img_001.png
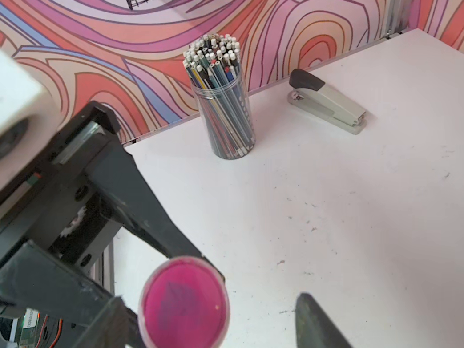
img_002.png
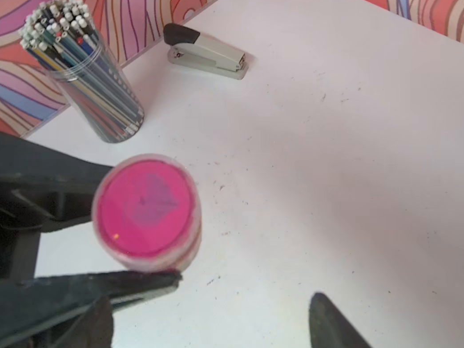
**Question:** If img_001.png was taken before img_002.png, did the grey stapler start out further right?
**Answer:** yes

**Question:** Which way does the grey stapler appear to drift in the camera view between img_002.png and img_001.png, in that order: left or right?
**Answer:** right

